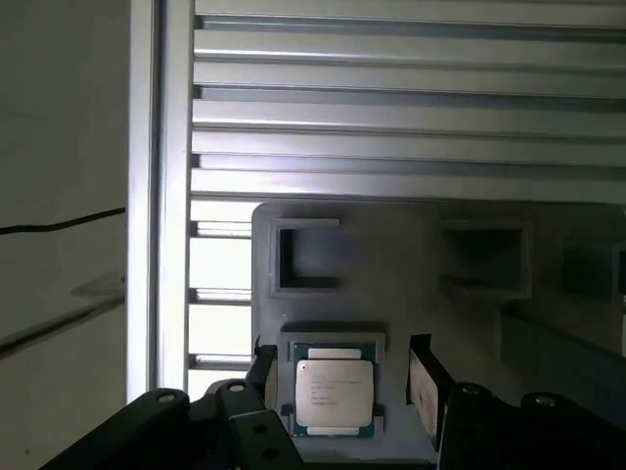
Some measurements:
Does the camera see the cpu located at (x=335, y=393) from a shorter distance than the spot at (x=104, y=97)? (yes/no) Yes
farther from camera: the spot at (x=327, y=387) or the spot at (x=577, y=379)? The spot at (x=327, y=387)
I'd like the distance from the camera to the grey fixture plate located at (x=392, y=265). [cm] 22.1 cm
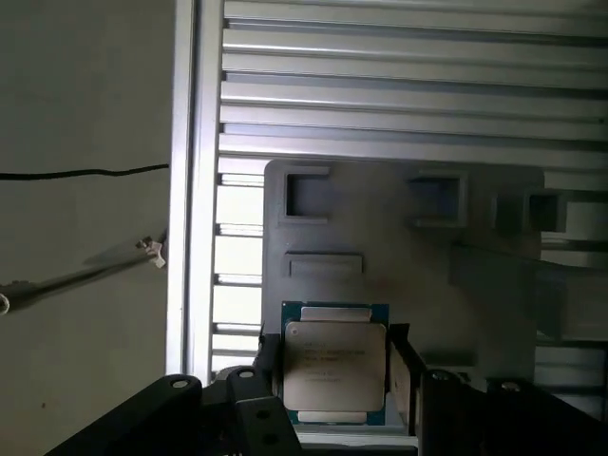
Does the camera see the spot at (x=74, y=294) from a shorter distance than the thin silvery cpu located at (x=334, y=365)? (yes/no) No
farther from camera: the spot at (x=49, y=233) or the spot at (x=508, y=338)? The spot at (x=49, y=233)
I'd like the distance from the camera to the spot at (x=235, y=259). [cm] 29.7 cm
